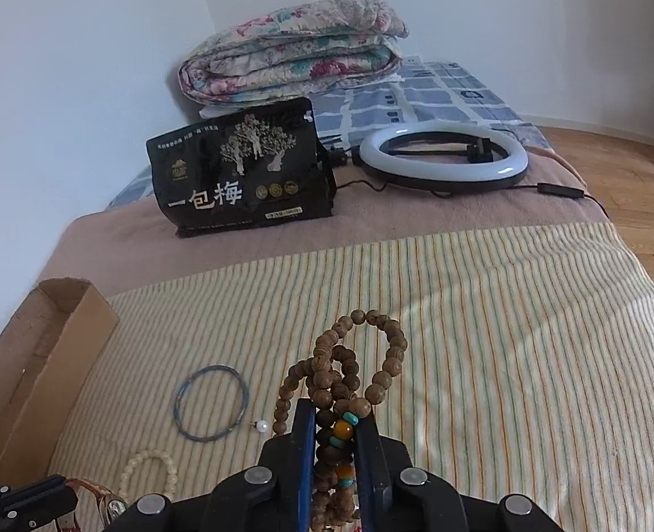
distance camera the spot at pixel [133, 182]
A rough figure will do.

about 33 in

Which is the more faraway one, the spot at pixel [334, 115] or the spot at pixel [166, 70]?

the spot at pixel [166, 70]

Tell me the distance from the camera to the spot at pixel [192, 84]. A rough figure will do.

about 40 in

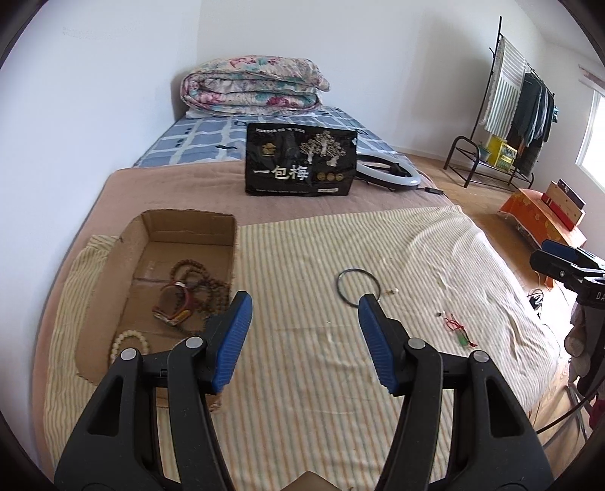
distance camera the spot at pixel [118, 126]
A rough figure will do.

about 18 in

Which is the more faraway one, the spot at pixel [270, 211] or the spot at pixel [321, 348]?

the spot at pixel [270, 211]

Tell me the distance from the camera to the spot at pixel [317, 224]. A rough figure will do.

about 17 in

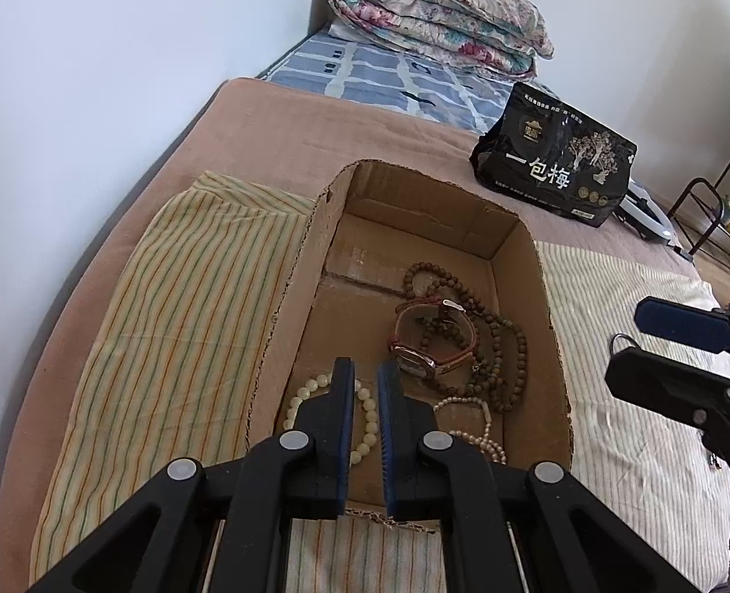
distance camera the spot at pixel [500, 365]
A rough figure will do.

about 10 in

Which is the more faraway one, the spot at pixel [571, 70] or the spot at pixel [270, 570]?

the spot at pixel [571, 70]

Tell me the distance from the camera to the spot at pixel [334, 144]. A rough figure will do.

about 17 in

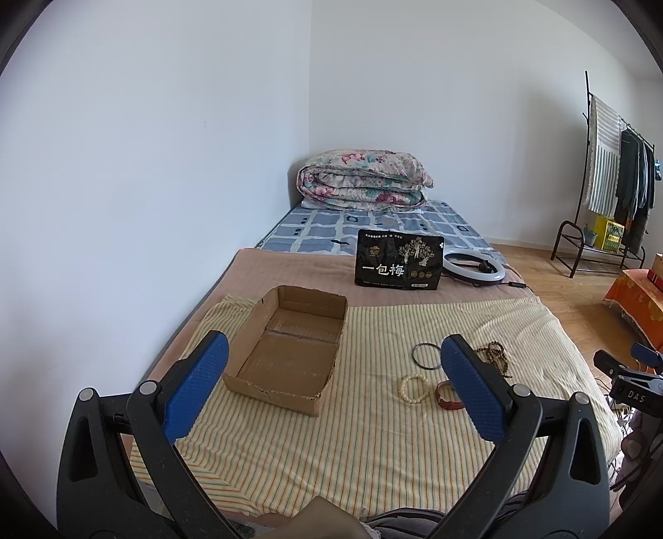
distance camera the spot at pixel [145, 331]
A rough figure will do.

about 16 in

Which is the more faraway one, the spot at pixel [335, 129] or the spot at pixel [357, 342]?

the spot at pixel [335, 129]

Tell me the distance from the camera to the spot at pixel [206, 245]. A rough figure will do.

about 25 in

